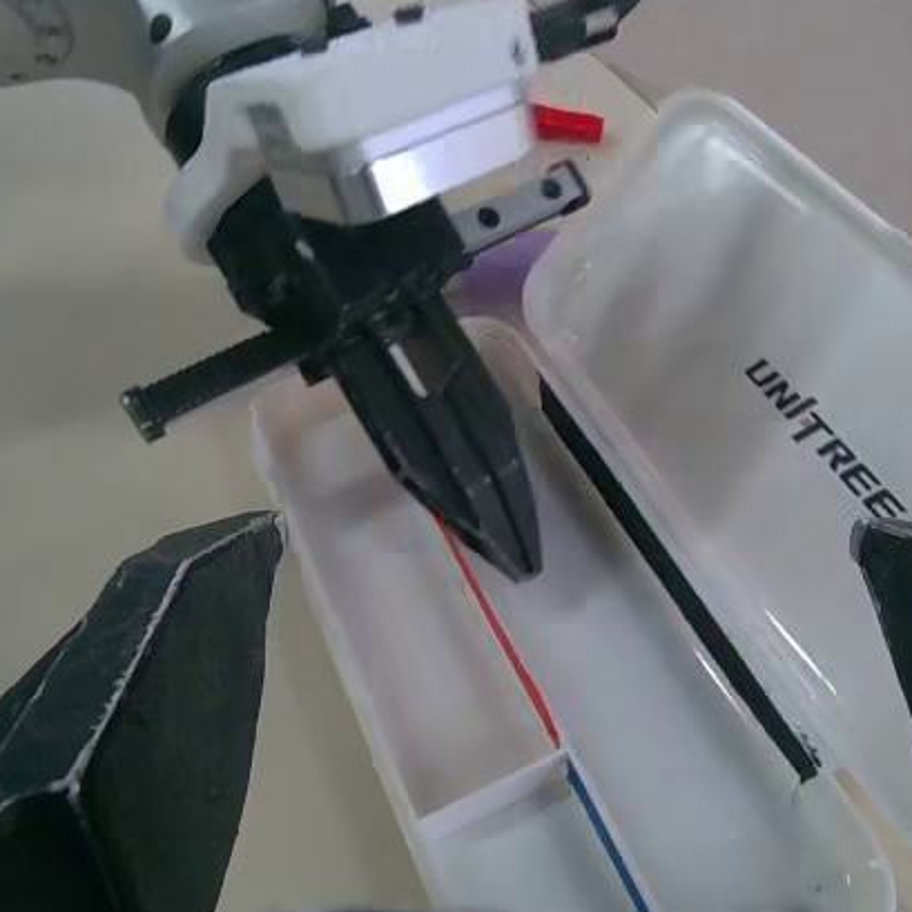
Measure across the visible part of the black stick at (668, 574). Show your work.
True size: about 12.8 cm
Endpoints: (540, 394), (813, 777)
Apparent size = sqrt((813 - 540)^2 + (777 - 394)^2) = 470 px
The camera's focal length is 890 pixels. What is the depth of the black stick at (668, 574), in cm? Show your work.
Depth = focal length * true size / apparent size = 890 * 12.8 / 470 = 24.2 cm
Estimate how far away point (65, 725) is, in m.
0.06
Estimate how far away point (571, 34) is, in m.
0.19
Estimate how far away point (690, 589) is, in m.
0.23
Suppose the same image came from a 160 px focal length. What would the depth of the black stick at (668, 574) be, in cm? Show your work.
Depth = focal length * true size / apparent size = 160 * 12.8 / 470 = 4.4 cm
